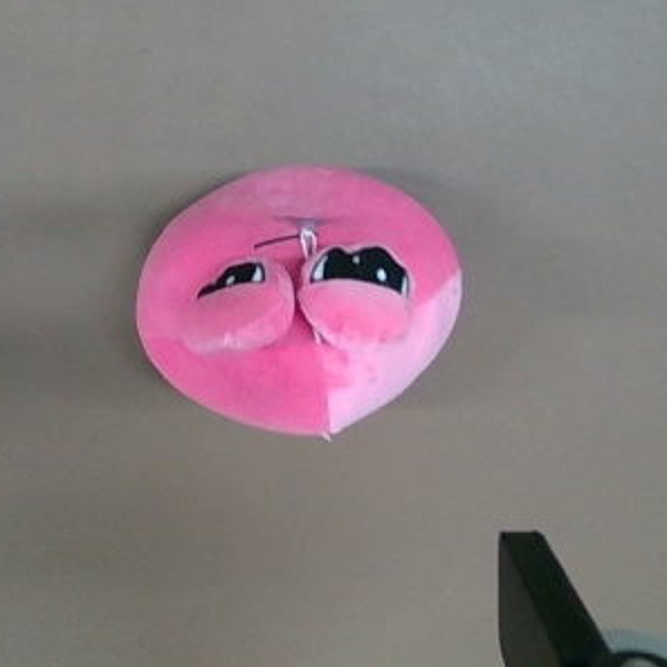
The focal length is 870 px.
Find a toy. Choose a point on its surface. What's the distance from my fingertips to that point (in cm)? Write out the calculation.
Where the fingertips would meet: pixel (244, 546), depth ≈ 16.4 cm
Toy: pixel (299, 295), depth ≈ 41.0 cm
Ahead = object depth - fingertip depth = 41.0 - 16.4 = 24.6 cm
Right of the fingertips ≈ 1.0 cm
Down from the fingertips ≈ -2.9 cm
Total distance = sqrt(ahead^2 + right^2 + down^2) = sqrt(24.6^2 + 1.0^2 + (-2.9)^2) = 24.8 cm
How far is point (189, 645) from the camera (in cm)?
61.8
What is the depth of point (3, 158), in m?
0.573
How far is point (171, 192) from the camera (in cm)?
57.2
